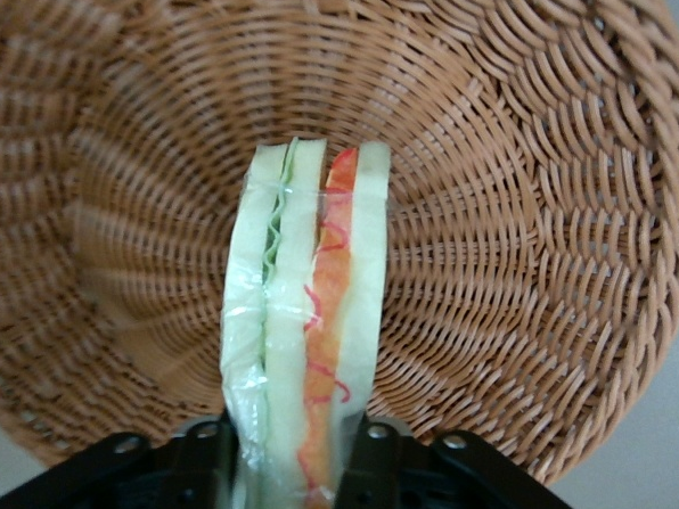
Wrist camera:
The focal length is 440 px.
Give the depth of pixel (599, 326) relative to the camera. I need it in centimeters. Return JSON.
Answer:
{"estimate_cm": 18.0}
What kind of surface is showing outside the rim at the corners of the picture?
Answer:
A plain, light grey surface shows at the corners.
checking depth order, pixel (507, 301) or pixel (225, 24) nearer the camera? Return JSON.
Answer:
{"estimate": "pixel (225, 24)"}
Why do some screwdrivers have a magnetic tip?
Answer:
A magnetic tip holds a steel screw in place so it's less likely to fall off while you drive it.
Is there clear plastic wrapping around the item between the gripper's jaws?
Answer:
Yes, there is.
Ranking pixel (79, 51) and pixel (166, 180) by distance from the camera, which comes out farther? Return JSON.
Answer:
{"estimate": "pixel (166, 180)"}
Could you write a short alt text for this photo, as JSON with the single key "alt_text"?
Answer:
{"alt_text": "A black gripper holding a plastic-wrapped sandwich over a round woven basket"}
please estimate depth for the sandwich located at (303, 352)
I need it in centimeters. Return JSON.
Answer:
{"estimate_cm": 12.2}
